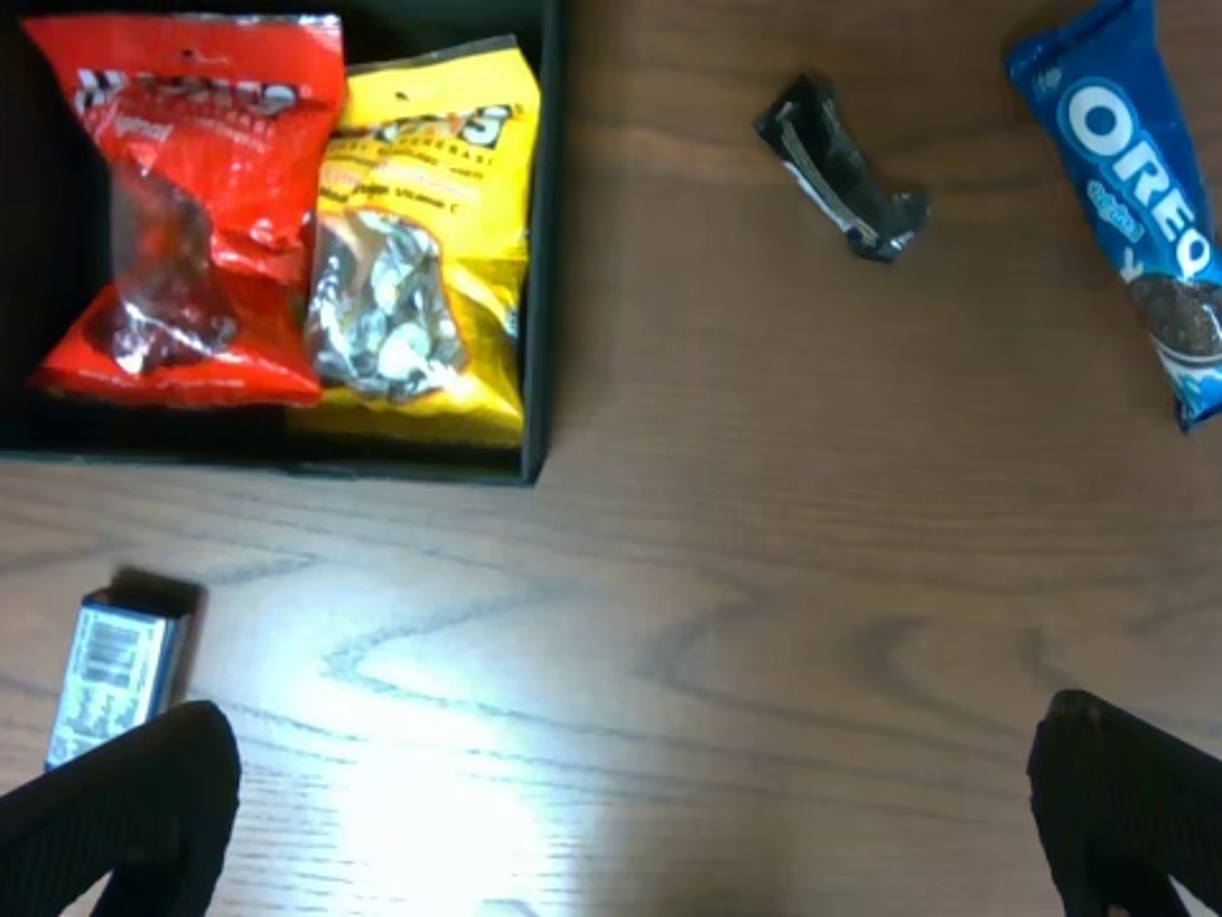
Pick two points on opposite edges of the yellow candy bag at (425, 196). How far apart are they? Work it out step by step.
Actual size ≈ 13.9 cm
Opposite edges: (405, 437), (437, 54)
Size in pixels = √((437 − 405)² + (437 − 54)²) = 384 px
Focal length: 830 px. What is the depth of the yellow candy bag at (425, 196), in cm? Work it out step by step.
Depth = focal length × actual size / size in pixels = 830 × 13.9 / 384 = 30.0 cm
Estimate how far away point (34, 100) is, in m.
0.30
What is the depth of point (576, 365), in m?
0.36
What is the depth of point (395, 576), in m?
0.36
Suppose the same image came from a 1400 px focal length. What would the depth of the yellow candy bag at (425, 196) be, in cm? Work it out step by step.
Depth = focal length × actual size / size in pixels = 1400 × 13.9 / 384 = 50.7 cm
